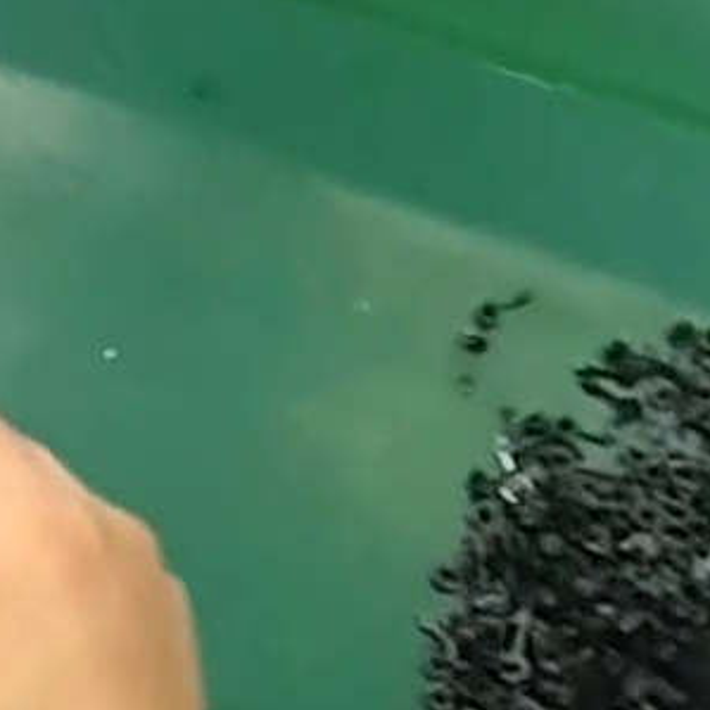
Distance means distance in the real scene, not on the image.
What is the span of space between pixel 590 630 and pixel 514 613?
1.8 cm

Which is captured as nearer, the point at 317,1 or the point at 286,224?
the point at 286,224

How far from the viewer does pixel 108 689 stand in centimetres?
22.7

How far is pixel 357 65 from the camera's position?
0.444 m

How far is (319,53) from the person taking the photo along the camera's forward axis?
446 millimetres

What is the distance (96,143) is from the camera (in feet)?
1.201

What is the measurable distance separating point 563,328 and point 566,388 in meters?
0.016

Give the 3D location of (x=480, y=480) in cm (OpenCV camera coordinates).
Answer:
(3.1, 3.0, 35.4)

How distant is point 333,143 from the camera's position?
47.5cm

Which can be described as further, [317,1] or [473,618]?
[317,1]

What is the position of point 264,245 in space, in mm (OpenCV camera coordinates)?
(-24, -29, 371)

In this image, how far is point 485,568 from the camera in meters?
0.345

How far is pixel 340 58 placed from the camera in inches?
17.47

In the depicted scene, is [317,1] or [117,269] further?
[317,1]

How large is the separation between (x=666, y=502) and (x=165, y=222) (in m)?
0.144

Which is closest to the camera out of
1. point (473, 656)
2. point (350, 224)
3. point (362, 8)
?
point (473, 656)

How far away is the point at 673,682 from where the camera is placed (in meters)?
0.333

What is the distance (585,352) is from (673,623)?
7.1cm

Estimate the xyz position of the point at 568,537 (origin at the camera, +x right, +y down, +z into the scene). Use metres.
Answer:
(0.052, 0.043, 0.349)

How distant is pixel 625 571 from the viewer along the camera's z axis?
1.134 ft

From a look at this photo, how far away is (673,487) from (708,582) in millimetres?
24

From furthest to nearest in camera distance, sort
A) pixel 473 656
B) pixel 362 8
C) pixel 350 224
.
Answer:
1. pixel 362 8
2. pixel 350 224
3. pixel 473 656

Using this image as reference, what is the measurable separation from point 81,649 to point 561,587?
5.82 inches
